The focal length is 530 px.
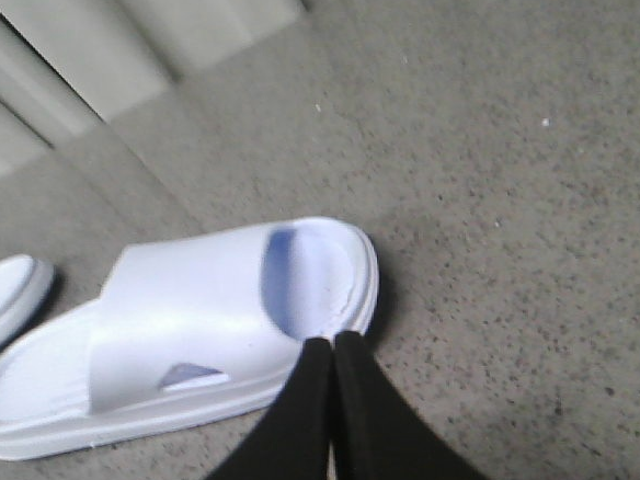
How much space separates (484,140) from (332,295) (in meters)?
0.125

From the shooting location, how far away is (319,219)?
27.4cm

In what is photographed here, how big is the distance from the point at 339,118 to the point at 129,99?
324 mm

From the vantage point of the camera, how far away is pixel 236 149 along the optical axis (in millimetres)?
420

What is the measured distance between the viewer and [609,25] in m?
0.304

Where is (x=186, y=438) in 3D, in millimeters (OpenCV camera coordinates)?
(-62, 93, 256)

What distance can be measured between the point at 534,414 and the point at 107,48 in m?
0.543

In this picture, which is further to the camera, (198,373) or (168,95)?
(168,95)

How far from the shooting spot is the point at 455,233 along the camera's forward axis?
10.13 inches

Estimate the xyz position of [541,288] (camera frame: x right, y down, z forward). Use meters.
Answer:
(0.090, 0.020, 0.217)

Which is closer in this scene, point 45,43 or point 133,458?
point 133,458

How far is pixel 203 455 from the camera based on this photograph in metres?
0.245

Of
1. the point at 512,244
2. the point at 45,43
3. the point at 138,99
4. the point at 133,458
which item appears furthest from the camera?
the point at 138,99

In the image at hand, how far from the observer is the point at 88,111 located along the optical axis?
0.610m

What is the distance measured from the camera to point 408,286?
25.0cm

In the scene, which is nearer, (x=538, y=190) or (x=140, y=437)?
(x=538, y=190)

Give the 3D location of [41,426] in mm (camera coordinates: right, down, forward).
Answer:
(-137, 92, 272)

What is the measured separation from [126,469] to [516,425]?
0.596ft

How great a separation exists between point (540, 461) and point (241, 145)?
31.5 cm

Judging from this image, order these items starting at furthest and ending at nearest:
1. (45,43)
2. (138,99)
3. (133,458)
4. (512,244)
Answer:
(138,99), (45,43), (133,458), (512,244)

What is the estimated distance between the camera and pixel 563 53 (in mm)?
306

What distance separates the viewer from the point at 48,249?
0.456 m

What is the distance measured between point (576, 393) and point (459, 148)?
6.00 inches
